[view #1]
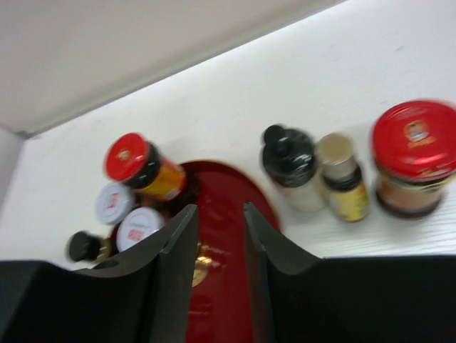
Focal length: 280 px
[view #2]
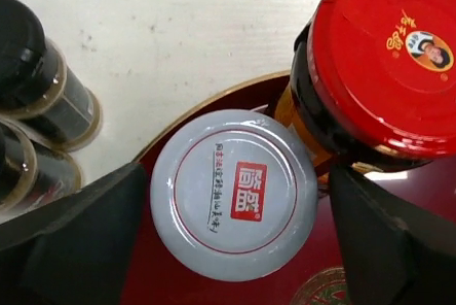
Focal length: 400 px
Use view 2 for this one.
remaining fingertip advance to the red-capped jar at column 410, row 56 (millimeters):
10
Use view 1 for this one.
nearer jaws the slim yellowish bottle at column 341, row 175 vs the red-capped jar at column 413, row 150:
slim yellowish bottle
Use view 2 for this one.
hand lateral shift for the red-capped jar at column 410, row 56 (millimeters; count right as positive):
53
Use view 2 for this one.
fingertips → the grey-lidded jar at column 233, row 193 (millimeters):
9
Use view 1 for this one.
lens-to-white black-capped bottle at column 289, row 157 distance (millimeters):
266
